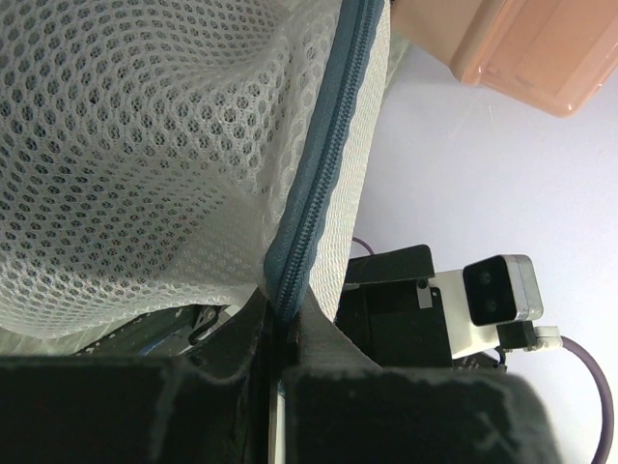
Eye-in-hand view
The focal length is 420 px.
Q1. How much extra depth does point (577, 200) have over point (156, 181), in centimetres?
A1. 45.2 cm.

Q2. Would point (112, 141) be more than 9 cm from the camera in this shot? Return a boolean.
A2. True

Q3. What's the distance between point (515, 58) and point (112, 141), in centimetres?
A3. 38.3 cm.

Q4. depth of point (496, 333)
Use centimetres.
A4. 28.2 cm.

